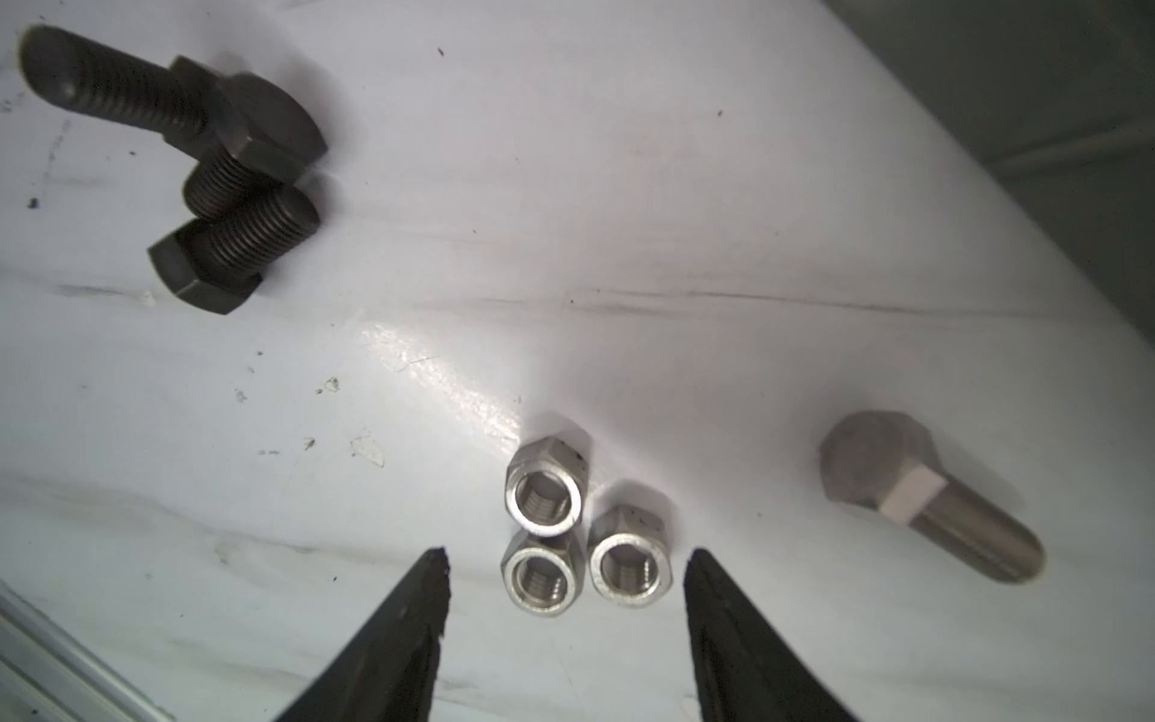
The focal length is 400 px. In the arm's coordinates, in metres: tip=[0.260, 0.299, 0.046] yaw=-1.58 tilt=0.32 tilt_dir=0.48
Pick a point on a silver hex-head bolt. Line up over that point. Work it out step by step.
Silver hex-head bolt: at (925, 494)
Where the gripper would land: (581, 522)
Error right in the image: about 0.078 m
Error up in the image: about 0.023 m
Image right, in the arm's axes = (cos(yaw), sin(yaw)) = (cos(-1.58), sin(-1.58)) = (-0.009, -1.000)
Image up, in the arm's axes = (-sin(yaw), cos(yaw)) = (1.000, -0.009)
Move = error right * image right + error up * image up = 0.078 * (-0.009, -1.000) + 0.023 * (1.000, -0.009) = (0.022, -0.078) m
Target = tip + move = (0.260, 0.299) + (0.022, -0.078) = (0.282, 0.221) m
Length of the move = sqrt(0.022^2 + (-0.078)^2) = 0.081 m
Lined up before the move (within 0.02 m)? 0.081 >= 0.02, so no
